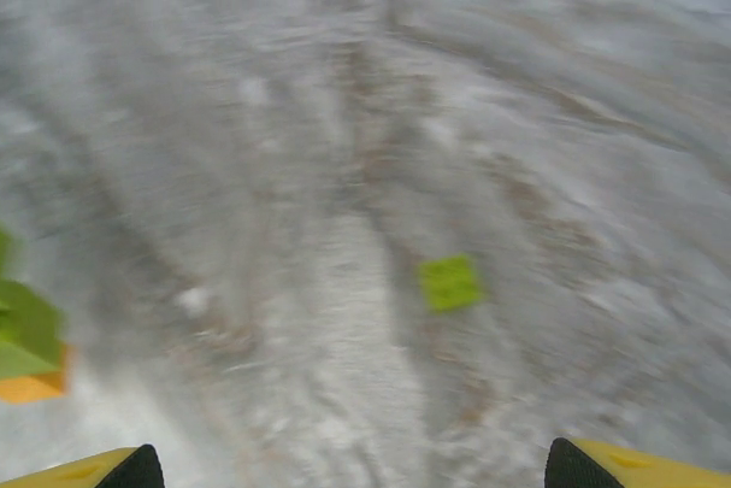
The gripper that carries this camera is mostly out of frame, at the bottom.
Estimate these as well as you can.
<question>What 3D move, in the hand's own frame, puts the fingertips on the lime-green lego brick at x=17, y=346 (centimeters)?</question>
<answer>left: 15.2 cm, down: 4.4 cm, forward: 11.3 cm</answer>
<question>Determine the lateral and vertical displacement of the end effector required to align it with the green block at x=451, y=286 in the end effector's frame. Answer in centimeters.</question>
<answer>right: 6.6 cm, down: 5.5 cm</answer>
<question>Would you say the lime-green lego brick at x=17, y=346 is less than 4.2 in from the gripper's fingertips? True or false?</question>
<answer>false</answer>
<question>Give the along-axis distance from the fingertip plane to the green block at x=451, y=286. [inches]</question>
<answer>7.9 in</answer>
